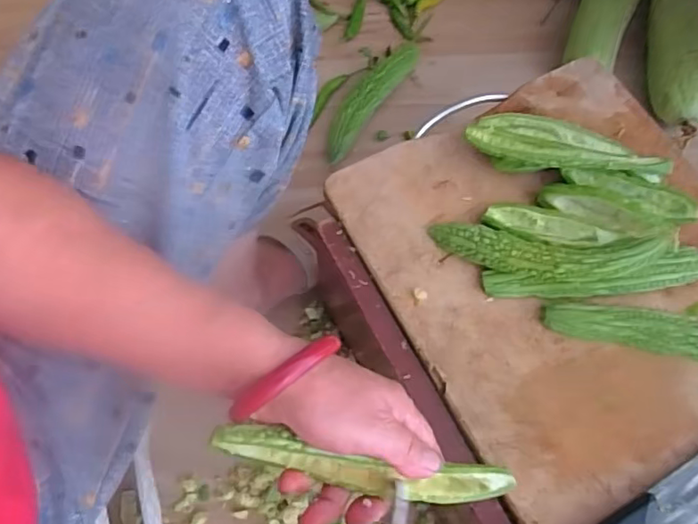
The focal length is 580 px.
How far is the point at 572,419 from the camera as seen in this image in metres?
0.426

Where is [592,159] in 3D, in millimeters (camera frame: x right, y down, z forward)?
(196, -82, 466)

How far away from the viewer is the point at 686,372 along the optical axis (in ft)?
1.423

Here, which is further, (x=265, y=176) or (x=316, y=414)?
(x=265, y=176)

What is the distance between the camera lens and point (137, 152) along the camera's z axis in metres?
0.336

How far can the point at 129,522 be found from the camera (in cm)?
60.9

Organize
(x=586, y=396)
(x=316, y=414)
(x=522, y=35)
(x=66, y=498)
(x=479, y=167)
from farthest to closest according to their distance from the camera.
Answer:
(x=522, y=35) > (x=479, y=167) > (x=586, y=396) > (x=66, y=498) > (x=316, y=414)

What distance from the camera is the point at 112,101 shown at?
0.324m

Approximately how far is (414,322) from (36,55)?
30.9 cm

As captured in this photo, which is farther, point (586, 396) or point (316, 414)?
point (586, 396)

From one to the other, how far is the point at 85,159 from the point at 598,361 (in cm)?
38.4

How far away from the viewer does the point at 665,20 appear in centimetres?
80.8

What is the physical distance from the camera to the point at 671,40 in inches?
30.71

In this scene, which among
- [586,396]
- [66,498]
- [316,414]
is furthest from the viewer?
[586,396]

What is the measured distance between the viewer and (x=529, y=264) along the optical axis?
44.6cm

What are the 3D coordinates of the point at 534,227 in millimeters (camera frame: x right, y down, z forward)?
(152, -28, 476)

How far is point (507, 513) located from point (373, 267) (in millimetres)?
207

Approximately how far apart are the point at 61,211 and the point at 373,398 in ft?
0.639

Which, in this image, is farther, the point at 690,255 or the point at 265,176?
the point at 690,255

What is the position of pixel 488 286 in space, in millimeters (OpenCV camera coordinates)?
(110, 19, 460)

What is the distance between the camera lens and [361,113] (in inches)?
30.45

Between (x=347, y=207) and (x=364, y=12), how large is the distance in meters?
0.499

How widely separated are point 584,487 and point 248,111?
0.341m
